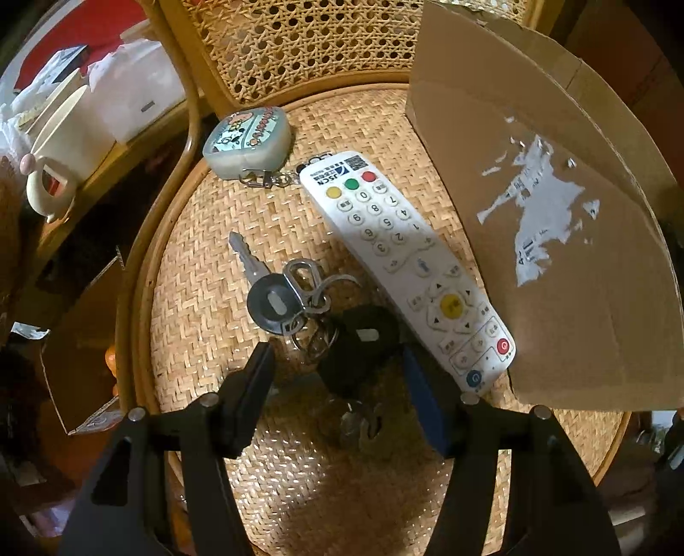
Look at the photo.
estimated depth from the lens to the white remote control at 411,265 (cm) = 12.7
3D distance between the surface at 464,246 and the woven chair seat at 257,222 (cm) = 12.9
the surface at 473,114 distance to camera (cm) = 10.5
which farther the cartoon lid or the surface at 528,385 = cartoon lid
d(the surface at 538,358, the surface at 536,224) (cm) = 6.4
